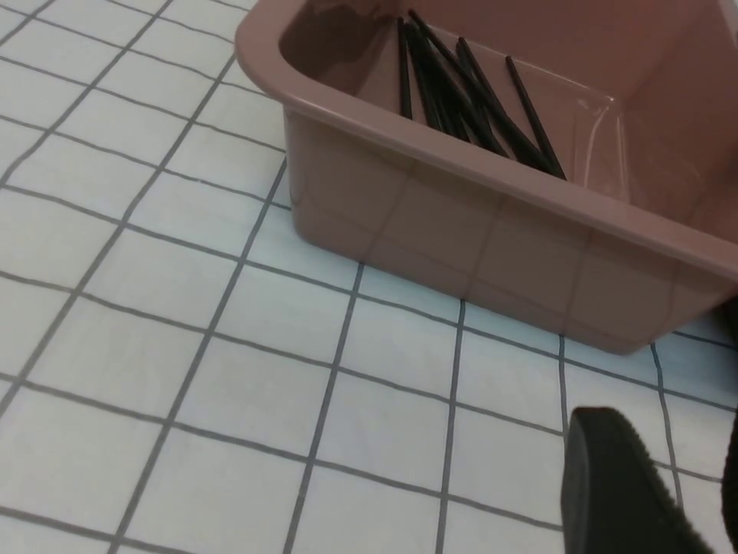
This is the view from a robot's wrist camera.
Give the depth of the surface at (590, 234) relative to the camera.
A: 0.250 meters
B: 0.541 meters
A: 0.250 meters
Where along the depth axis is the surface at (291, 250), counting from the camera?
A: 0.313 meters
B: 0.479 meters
A: 0.313 meters
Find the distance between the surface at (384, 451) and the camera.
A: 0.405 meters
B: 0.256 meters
B: 0.256 meters
